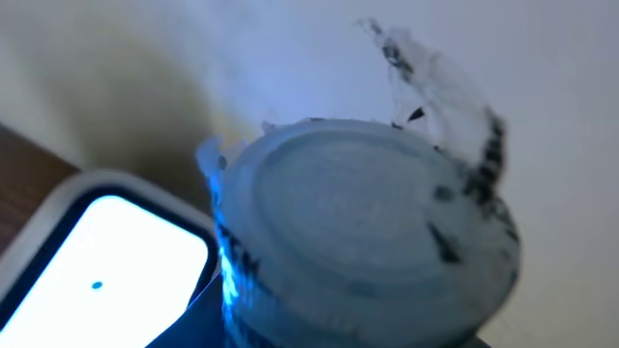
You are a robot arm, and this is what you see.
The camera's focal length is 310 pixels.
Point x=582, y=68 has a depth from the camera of 13.2 centimetres.
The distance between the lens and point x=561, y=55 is 13.1 centimetres.
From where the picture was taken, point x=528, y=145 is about 15.8 centimetres away.
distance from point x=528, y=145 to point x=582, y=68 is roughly 4.1 centimetres
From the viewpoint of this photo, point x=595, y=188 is 16.8 centimetres away.
